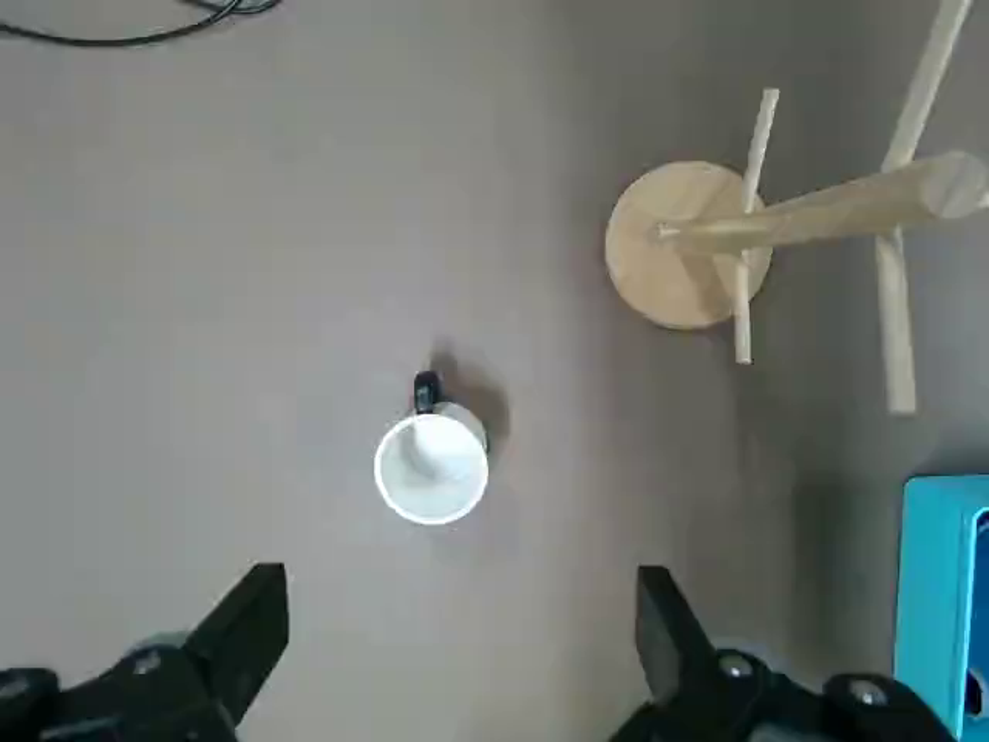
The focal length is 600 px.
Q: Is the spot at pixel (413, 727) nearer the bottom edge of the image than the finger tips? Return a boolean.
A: True
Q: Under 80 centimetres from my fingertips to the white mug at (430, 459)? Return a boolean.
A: True
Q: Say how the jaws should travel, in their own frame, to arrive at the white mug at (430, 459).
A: 6.4 centimetres to the left / 8.1 centimetres down / 42.1 centimetres forward
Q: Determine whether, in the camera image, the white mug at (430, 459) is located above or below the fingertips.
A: Above
